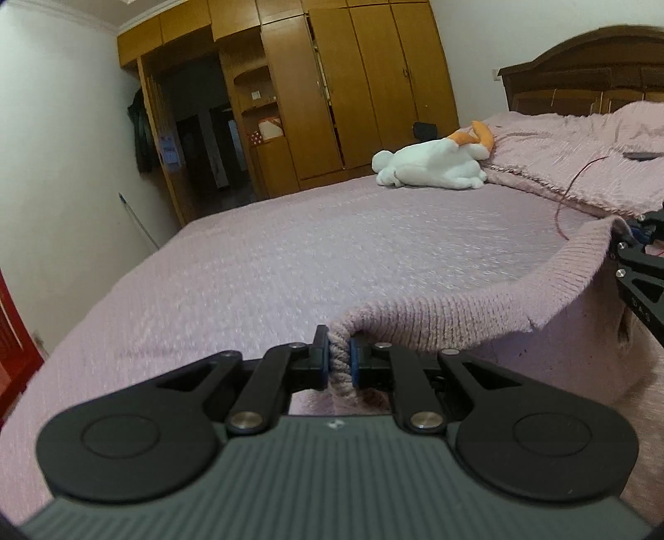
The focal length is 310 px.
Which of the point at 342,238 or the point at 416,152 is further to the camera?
the point at 416,152

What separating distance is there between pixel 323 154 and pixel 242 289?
2.242 meters

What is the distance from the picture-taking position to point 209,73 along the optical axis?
2.989 m

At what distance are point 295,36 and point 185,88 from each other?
5.406ft

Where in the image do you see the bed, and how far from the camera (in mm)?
(291,249), 777 mm

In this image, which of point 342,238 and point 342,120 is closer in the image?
point 342,238

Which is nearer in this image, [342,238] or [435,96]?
[342,238]

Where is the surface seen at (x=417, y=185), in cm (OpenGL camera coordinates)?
(30.9, 28.2, -114.1)

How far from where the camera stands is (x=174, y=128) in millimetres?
2829

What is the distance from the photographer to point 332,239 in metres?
0.796

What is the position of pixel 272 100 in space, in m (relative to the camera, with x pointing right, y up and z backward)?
(-0.610, 1.489, -2.608)

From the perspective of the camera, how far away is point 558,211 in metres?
0.634

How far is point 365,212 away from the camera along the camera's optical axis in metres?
0.948

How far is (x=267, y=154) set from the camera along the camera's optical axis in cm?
271.1

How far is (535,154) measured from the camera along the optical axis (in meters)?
0.843

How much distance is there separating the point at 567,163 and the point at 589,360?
0.718 m

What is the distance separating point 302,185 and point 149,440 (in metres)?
2.816

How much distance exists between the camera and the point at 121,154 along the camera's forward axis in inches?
83.56
